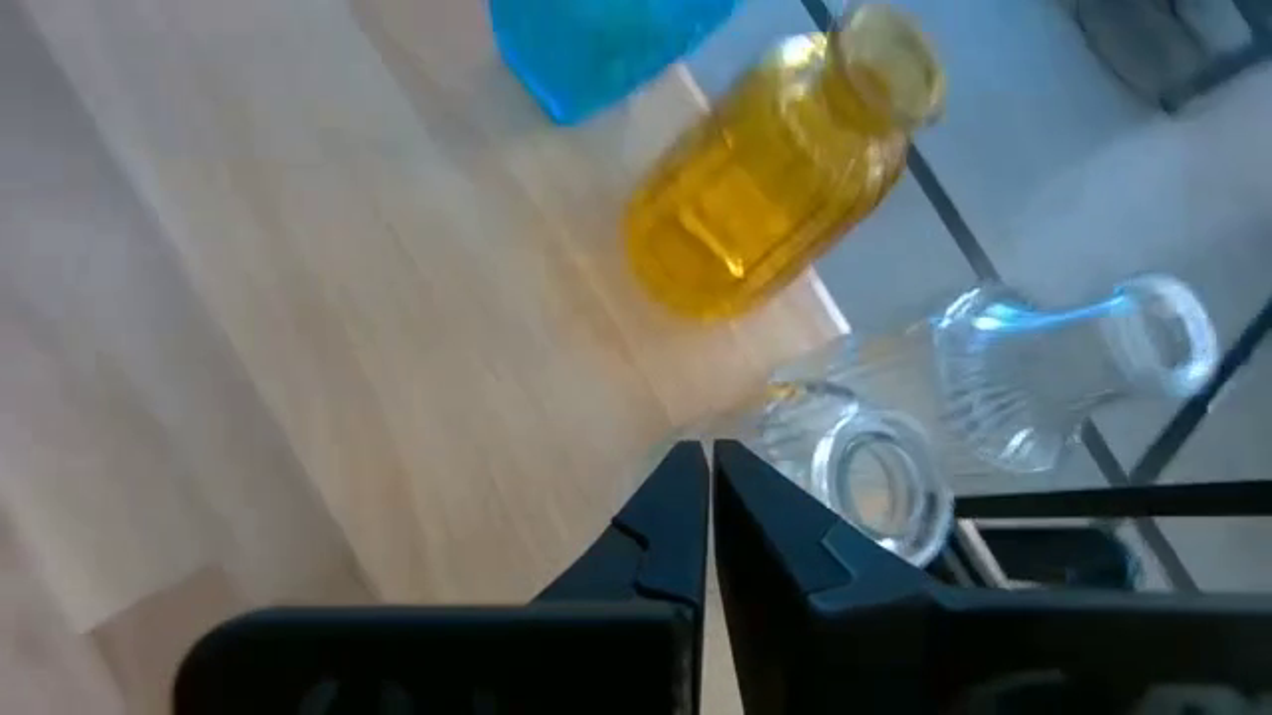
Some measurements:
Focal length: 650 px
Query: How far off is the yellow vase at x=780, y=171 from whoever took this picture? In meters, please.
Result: Its depth is about 0.177 m.
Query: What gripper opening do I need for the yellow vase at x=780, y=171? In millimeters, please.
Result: About 52 mm, judging by the image.
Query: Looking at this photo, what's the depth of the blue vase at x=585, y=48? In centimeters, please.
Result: Roughly 20.1 cm from the viewpoint.
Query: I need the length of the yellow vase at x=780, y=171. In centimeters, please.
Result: close to 11.5 cm
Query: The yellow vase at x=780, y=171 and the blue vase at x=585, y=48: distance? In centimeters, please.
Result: Close to 7.6 cm.
